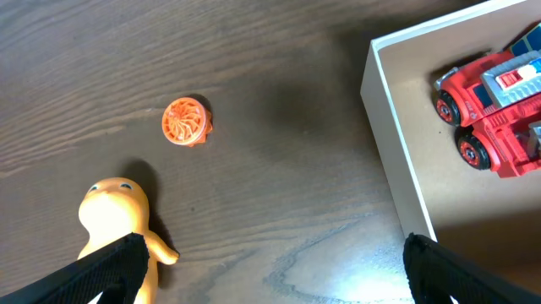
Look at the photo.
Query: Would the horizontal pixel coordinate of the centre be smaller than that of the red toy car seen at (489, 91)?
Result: yes
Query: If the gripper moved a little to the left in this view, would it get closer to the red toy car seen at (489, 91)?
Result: no
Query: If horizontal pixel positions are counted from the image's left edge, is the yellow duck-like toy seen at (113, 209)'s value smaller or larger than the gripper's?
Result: smaller
